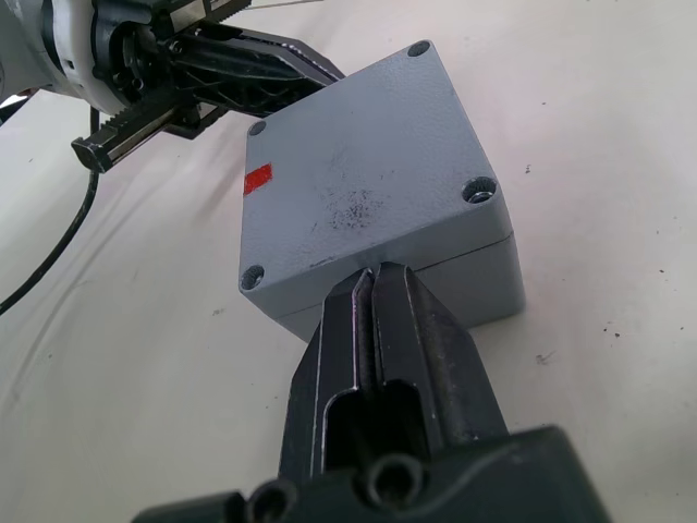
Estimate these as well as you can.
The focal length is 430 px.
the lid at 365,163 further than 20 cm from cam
No.

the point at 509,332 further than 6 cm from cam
Yes.

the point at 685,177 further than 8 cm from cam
Yes.

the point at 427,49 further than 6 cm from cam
Yes.

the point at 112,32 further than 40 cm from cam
No.

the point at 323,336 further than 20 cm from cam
No.

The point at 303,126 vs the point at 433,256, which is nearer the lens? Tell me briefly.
I'd say the point at 433,256.

